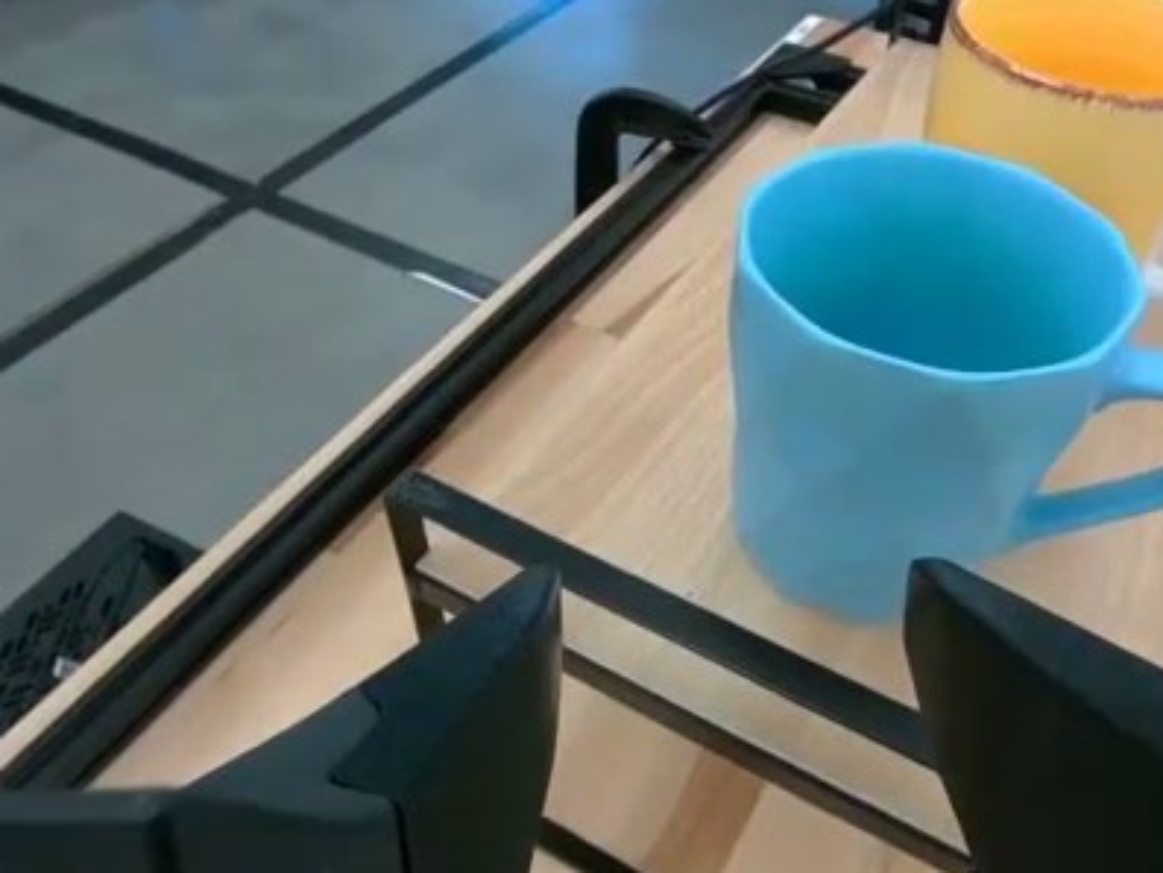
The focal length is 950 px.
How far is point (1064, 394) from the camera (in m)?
0.186
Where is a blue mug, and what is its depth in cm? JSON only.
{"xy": [935, 294], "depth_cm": 24.5}
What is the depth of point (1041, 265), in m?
0.225
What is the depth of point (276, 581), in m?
0.423
